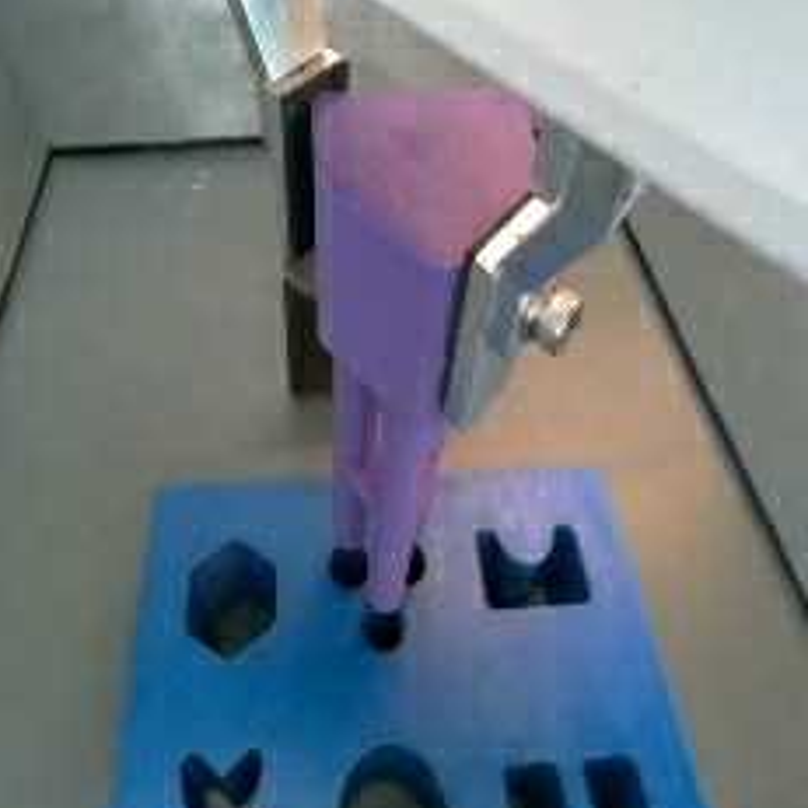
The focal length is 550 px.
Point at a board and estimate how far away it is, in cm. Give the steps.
Position in the image: (652, 683)
Endpoints: (131, 664), (659, 664)
Size in the image = 659 - 131 = 528 px
Real size ≈ 22.8 cm
Depth = focal length × real size / size in the image = 550 × 22.8 / 528 = 23.8 cm
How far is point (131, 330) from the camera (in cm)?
39.1
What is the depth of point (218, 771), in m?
0.21
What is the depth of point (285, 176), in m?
0.14
